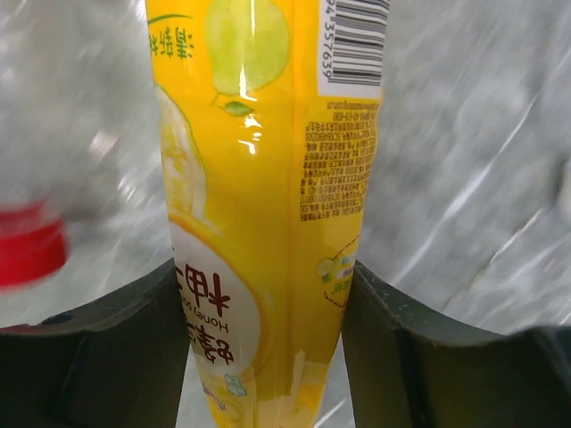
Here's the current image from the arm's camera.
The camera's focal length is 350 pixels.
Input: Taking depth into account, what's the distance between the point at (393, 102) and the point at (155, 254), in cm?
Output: Approximately 12.4 cm.
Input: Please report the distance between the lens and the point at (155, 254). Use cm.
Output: The camera is 15.7 cm from the point at (155, 254).
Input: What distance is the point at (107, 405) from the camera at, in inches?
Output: Looks like 2.7 in.
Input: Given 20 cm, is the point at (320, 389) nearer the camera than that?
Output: yep
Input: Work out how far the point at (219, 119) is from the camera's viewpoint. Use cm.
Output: Roughly 7.4 cm from the viewpoint.
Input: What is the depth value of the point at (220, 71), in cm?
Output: 7.0 cm, roughly.
